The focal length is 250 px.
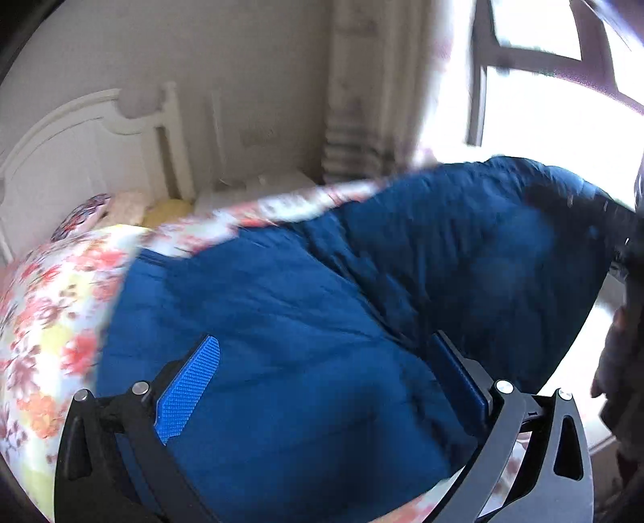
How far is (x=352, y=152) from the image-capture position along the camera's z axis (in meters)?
0.861

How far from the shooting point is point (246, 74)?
0.789 meters

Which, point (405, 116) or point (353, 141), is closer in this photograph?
point (405, 116)

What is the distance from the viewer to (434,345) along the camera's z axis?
9.9cm

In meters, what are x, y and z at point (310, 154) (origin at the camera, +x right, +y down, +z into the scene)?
(-0.066, -0.545, 1.128)

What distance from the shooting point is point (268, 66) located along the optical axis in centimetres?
80.1

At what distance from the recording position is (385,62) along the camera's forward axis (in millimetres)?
557

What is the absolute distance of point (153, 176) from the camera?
85.1 centimetres

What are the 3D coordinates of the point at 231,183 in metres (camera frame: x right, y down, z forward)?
(-0.411, -0.366, 1.012)

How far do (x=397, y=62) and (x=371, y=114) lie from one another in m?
0.252

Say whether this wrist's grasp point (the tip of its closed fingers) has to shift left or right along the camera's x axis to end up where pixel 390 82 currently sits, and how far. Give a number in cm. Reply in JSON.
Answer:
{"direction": "right", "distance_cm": 20.2}

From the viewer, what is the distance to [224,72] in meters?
0.746

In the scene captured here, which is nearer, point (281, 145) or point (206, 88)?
point (206, 88)

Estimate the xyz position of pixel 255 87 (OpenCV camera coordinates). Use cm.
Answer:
(-29.5, -77.1, 84.4)

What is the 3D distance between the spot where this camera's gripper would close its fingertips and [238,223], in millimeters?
330

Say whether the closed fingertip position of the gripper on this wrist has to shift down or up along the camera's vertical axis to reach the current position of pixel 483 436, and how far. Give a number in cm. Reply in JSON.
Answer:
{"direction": "down", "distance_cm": 1.8}

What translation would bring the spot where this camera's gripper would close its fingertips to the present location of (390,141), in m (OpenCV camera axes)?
(0.209, -0.428, 0.564)

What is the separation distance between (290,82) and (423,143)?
0.747 metres

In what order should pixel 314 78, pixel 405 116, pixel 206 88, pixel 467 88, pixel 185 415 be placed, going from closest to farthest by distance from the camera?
pixel 185 415, pixel 405 116, pixel 467 88, pixel 206 88, pixel 314 78

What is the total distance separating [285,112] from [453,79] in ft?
2.527

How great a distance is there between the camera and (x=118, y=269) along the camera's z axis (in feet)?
1.021

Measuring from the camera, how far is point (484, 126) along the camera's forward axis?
74.4 centimetres

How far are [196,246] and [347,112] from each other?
749 mm

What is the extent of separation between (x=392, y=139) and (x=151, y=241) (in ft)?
2.317

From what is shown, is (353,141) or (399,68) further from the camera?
(353,141)

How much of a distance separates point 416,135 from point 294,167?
73.7 centimetres

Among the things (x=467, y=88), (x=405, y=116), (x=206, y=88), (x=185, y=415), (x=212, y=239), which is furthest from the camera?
(x=206, y=88)
